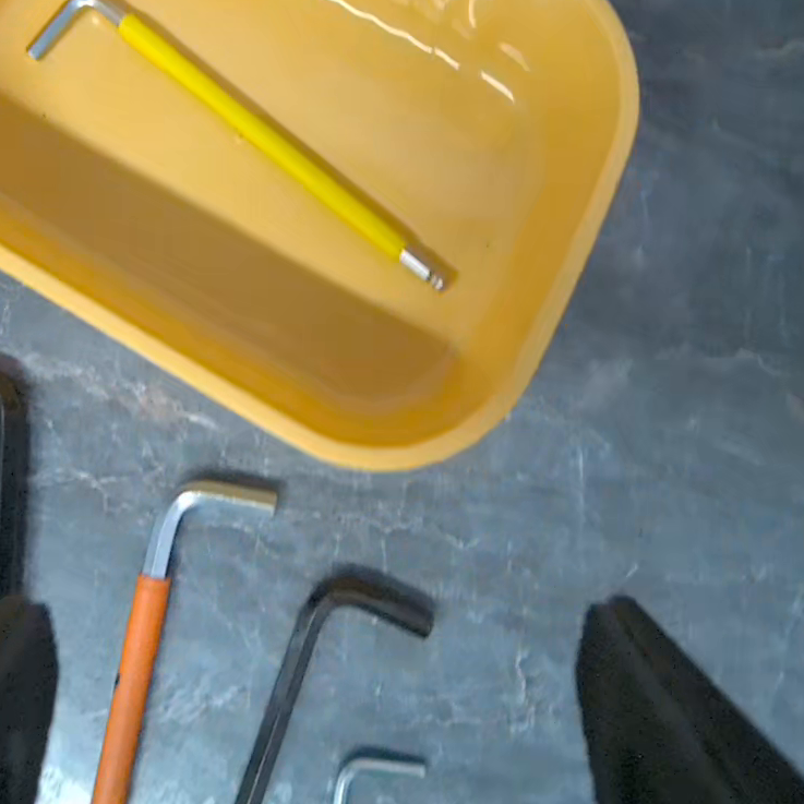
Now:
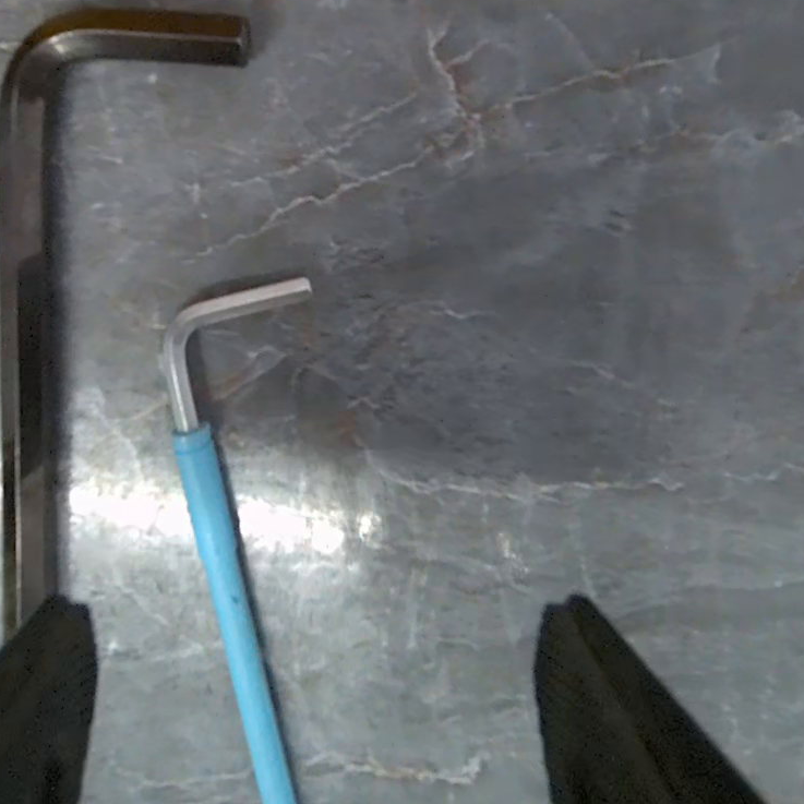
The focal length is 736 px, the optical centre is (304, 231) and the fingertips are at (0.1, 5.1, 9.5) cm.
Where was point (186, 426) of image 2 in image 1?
out of view
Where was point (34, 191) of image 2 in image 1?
[298, 658]
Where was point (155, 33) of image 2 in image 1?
[384, 603]
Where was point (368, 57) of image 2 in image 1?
[485, 653]
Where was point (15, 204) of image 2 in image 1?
[288, 661]
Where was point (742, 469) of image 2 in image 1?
out of view
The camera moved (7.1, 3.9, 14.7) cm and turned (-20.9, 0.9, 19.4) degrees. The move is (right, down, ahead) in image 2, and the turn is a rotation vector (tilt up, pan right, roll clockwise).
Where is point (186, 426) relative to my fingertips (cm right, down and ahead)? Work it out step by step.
In image 1: out of view, so can't triangulate
Estimated depth ≈ 13.5 cm
Right of the camera ≈ -2.2 cm
Down from the camera ≈ 3.3 cm
Offset = (right, down, depth) − fingertips = (-2.2, 3.3, 13.5) − (0.1, 5.1, 9.5) = (-2.3, -1.8, 4.0) cm
Between the fingers? no
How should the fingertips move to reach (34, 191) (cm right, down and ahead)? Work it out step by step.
In image 1: (298, 658)
Lens distortion: small
Corrected for the turn = (298, 658) rotated by (20.9, -0.9, -19.4) degrees = (371, 338)
Disparity in x = 371 − 34 = 337 px
Pixels from centre = 371 − 304 = 67 px
Depth = (focal length × move right − pixels from centre × move ahead) / disparity = (736 × 7.1 − 67 × 14.7) / 337 = (5225.6 − 984.9) / 337 = 4240.7 / 337 = 12.6 cm
Right of the camera = (x − centre x) × depth / focal length = (34 − 304) × 12.6 / 736 = -4.6 cm
Down from the camera = (y − centre y) × depth / focal length = (191 − 231) × 12.6 / 736 = -0.7 cm
Offset = (right, down, depth) − fingertips = (-4.6, -0.7, 12.6) − (0.1, 5.1, 9.5) = (-4.7, -5.8, 3.1) cm
Between the fingers? no
